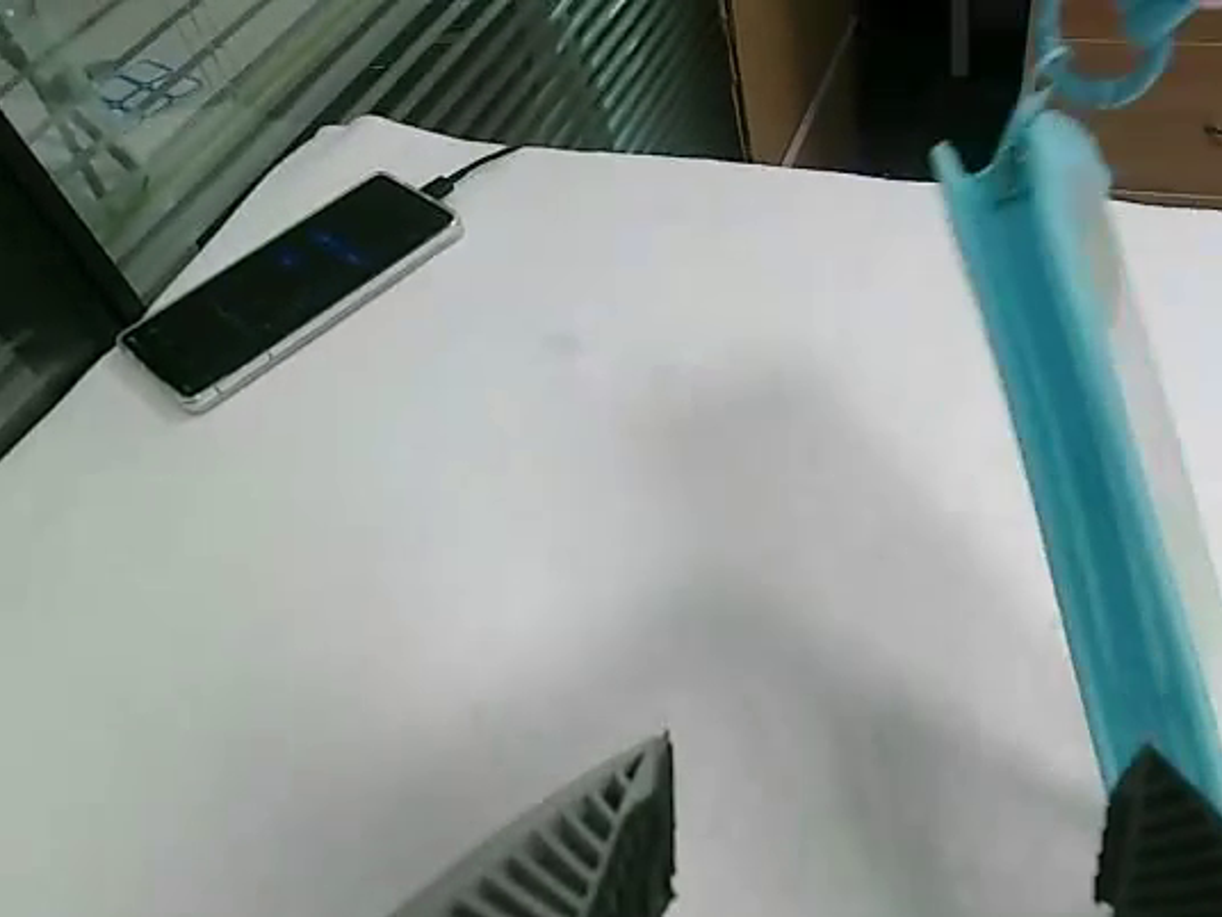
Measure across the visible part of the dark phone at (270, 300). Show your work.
Actual span ≈ 17.2 cm
Edge pixels: (156, 377), (429, 195)
Span in pixels = √((429 − 156)² + (377 − 195)²) = 328 px
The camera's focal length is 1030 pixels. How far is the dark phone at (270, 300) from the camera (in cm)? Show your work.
Distance = focal length × actual span / span in pixels = 1030 × 17.2 / 328 = 54.0 cm
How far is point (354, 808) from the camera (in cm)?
35.8
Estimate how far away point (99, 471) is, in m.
0.48
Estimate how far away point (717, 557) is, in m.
0.40
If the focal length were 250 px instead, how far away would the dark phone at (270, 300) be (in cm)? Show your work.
Distance = focal length × actual span / span in pixels = 250 × 17.2 / 328 = 13.1 cm
